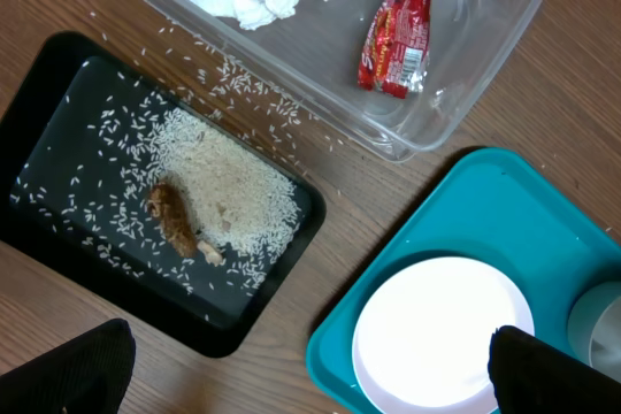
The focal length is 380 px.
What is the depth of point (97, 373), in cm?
7.9
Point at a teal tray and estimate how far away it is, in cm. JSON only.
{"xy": [495, 217], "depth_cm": 37.8}
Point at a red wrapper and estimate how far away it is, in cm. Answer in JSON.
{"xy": [396, 46], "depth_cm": 32.1}
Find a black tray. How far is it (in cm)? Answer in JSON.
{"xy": [43, 138], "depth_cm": 33.9}
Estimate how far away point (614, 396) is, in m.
0.06
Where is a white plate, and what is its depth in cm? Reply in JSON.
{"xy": [434, 314], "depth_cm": 38.7}
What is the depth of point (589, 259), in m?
0.39
